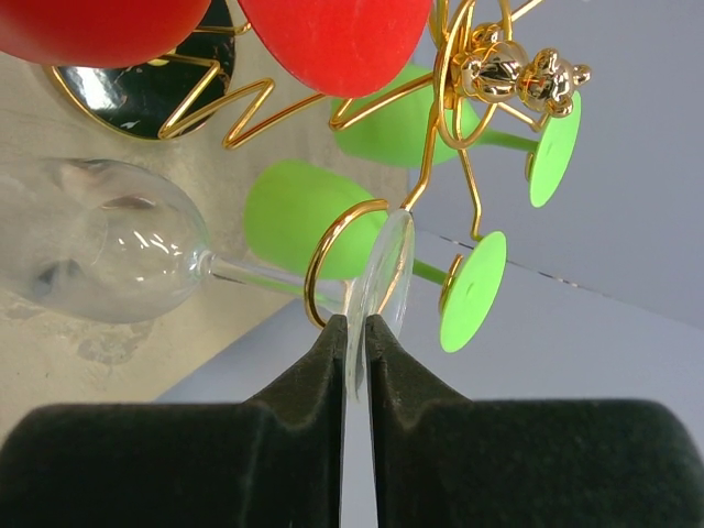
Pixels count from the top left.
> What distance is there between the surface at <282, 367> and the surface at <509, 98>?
~18.1 inches
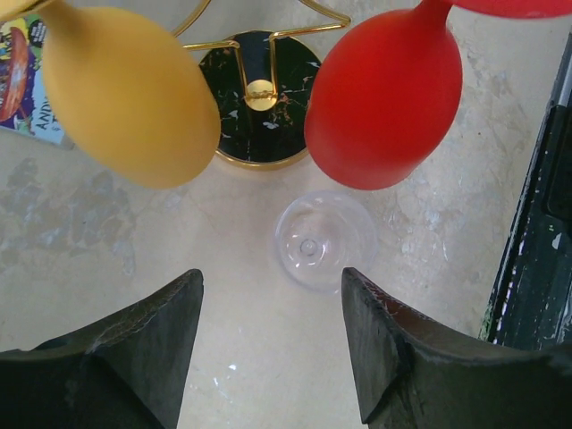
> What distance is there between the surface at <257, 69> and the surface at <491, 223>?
~12.1 inches
